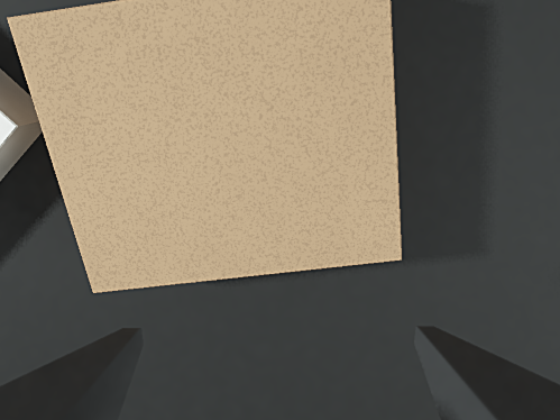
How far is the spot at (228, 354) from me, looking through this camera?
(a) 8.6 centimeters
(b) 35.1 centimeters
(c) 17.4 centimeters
b
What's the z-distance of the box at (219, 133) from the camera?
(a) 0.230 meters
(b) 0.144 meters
a
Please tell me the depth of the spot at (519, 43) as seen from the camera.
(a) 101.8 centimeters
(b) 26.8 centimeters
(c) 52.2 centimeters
b
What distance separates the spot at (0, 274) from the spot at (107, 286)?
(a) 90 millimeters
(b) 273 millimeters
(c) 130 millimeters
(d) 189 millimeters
c
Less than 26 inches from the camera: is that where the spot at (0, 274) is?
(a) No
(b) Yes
b
